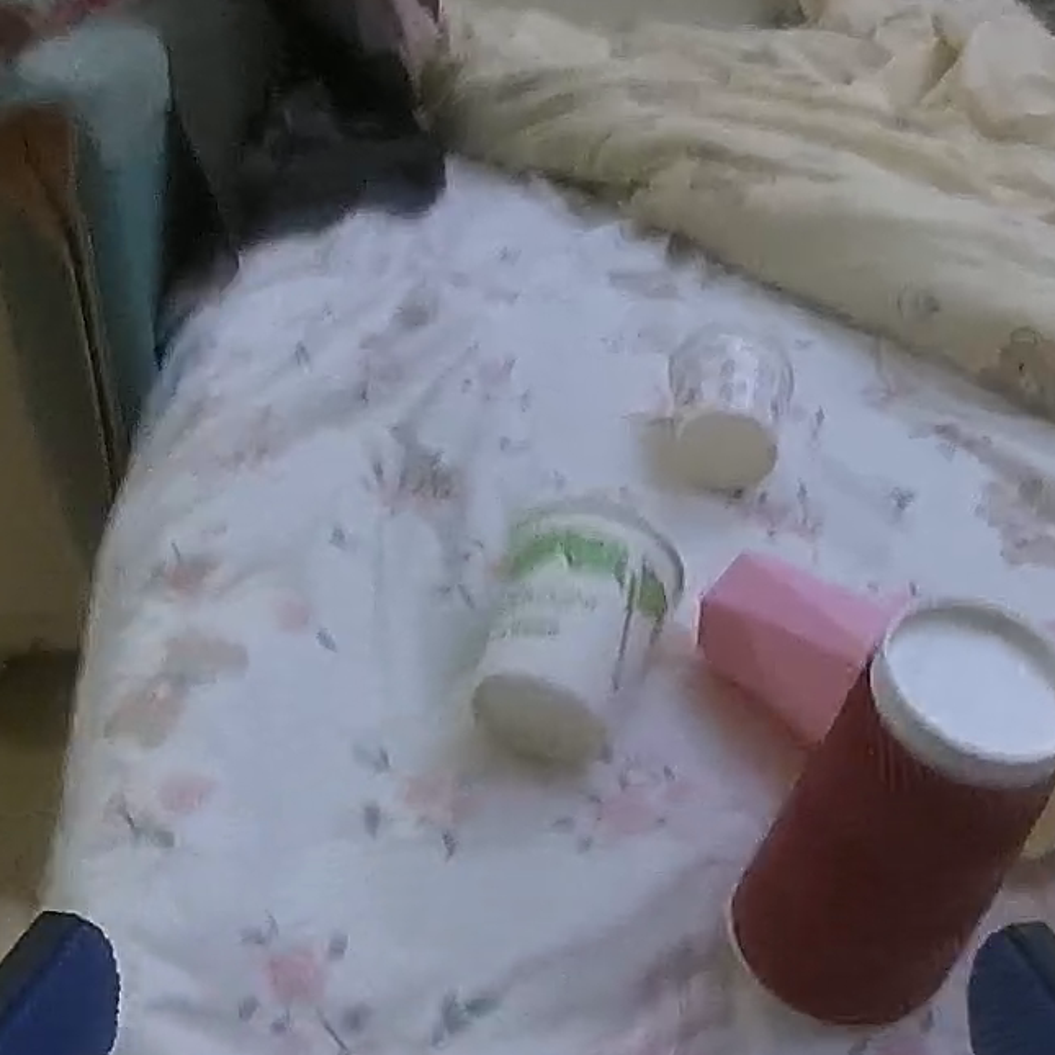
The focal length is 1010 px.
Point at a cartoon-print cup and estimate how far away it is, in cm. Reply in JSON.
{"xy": [592, 581], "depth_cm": 36.6}
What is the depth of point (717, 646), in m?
0.405
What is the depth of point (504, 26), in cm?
104.8
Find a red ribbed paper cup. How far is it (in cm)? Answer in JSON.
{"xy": [882, 861], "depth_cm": 25.6}
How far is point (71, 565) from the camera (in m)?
0.872
